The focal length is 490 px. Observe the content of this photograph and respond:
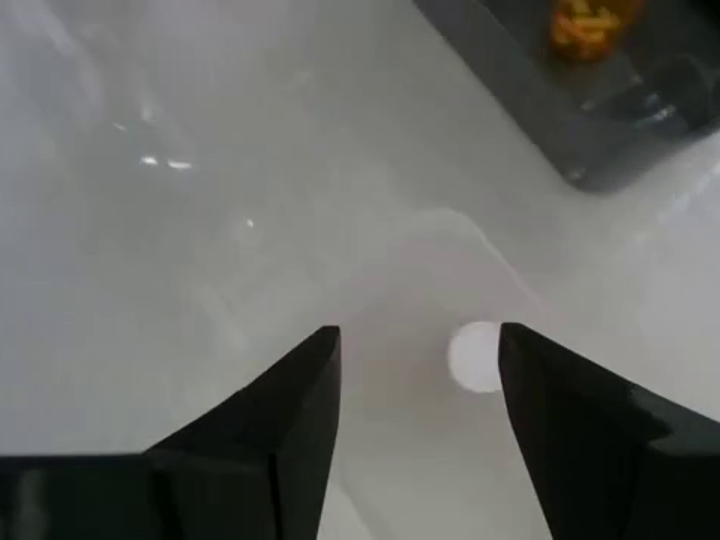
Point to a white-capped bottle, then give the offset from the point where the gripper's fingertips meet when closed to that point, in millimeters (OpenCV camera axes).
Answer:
[476,357], offset (28, 15, 74)

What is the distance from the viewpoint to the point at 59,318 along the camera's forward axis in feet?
0.907

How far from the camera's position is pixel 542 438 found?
0.279 feet

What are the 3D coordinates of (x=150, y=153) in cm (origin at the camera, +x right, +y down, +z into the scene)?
(-12.1, -6.8, 29.0)

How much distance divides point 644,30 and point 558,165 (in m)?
0.096

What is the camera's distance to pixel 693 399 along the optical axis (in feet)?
0.738

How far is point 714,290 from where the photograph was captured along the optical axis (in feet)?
0.766

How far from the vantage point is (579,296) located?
0.242 metres

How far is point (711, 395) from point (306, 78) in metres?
0.270

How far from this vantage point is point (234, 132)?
0.286m

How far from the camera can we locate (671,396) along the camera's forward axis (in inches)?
8.92

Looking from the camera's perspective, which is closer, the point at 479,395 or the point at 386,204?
the point at 479,395

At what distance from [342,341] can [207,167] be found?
4.98 inches

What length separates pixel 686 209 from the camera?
24.3 centimetres

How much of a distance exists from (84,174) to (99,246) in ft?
0.152

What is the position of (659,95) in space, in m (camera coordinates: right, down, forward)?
(0.161, -0.094, 0.255)

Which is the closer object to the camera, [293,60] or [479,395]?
[479,395]

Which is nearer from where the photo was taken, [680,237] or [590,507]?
[590,507]
